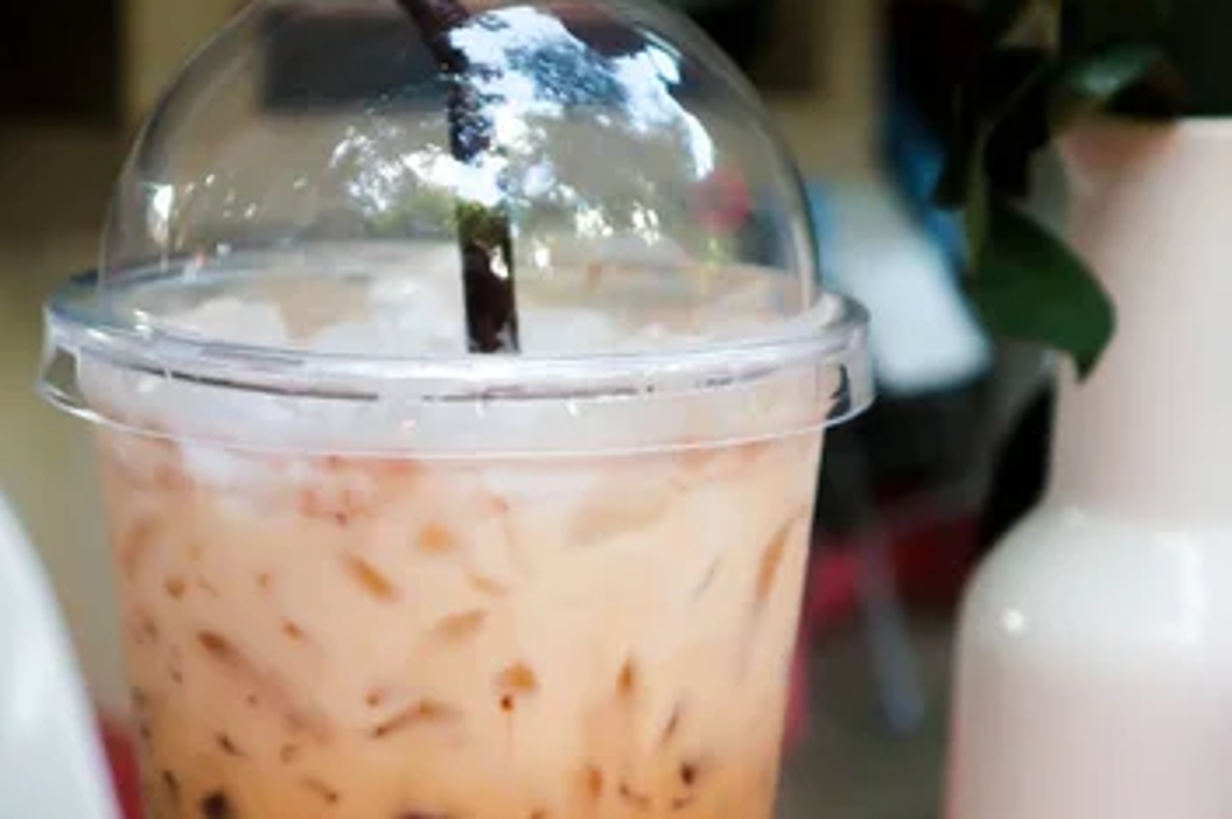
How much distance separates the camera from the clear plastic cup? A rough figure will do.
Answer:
Approximately 34 centimeters.
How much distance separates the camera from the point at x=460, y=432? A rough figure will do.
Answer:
It's roughly 33 centimeters from the lens.
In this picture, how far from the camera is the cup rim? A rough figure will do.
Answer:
Somewhere near 32 centimeters.
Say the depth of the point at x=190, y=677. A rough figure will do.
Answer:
35 centimeters.
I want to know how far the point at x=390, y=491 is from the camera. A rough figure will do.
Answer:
Roughly 33 centimeters.
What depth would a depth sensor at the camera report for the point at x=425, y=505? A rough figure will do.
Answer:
Maybe 33 centimeters.
